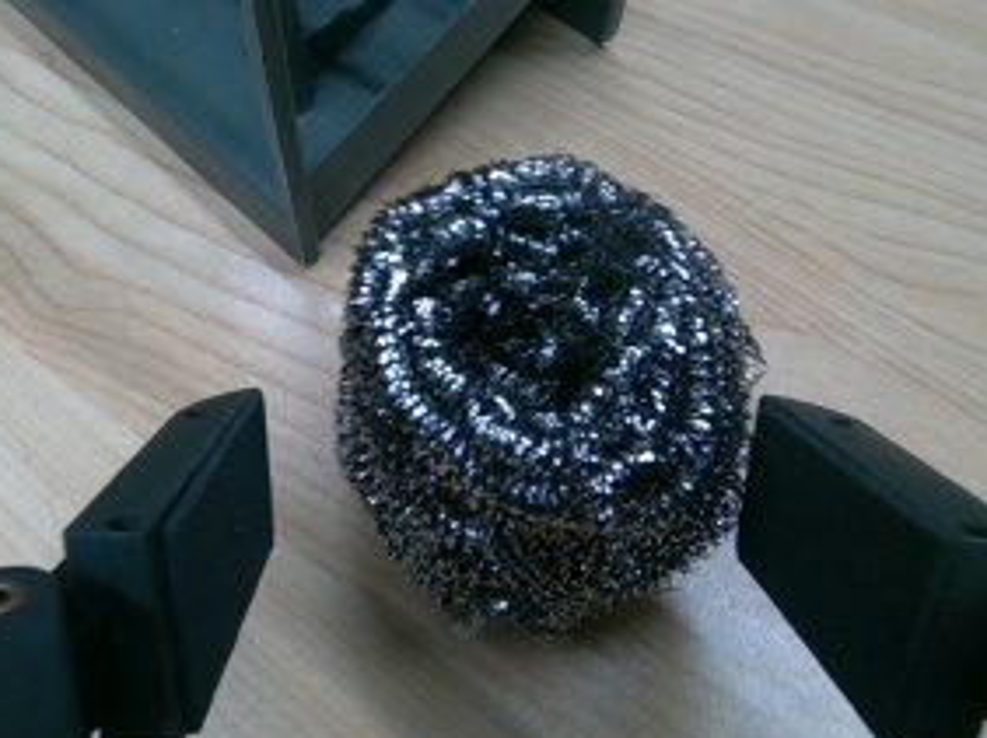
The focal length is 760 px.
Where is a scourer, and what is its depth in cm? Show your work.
Location: (551, 351)
Edge pixels: (449, 182), (636, 593)
Apparent span = √((636 - 449)² + (593 - 182)²) = 452 px
Real span ≈ 5.0 cm
Depth = focal length · real span / apparent span = 760 · 5.0 / 452 = 8.4 cm
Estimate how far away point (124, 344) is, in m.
0.143
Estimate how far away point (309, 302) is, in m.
0.146
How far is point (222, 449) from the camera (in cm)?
8.2
